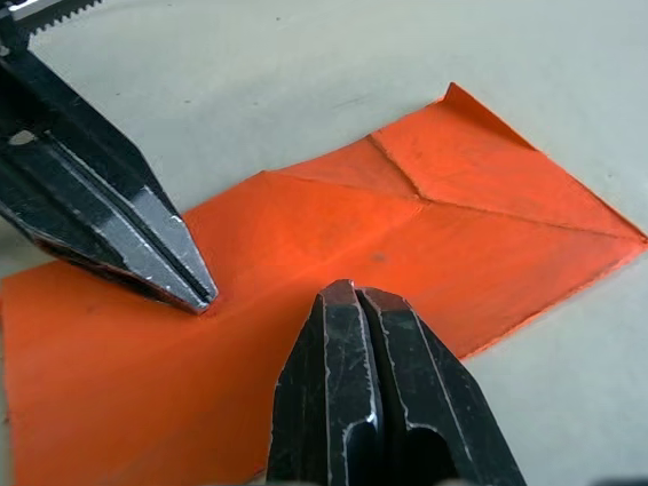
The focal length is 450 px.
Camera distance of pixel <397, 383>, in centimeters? 6.3 centimeters.
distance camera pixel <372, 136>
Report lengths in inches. 5.5 inches.
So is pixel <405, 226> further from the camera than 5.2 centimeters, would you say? Yes.
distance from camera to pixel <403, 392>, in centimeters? 6.1 centimeters.
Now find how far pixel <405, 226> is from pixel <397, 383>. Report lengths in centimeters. 6.1 centimeters.
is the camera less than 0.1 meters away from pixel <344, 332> Yes.
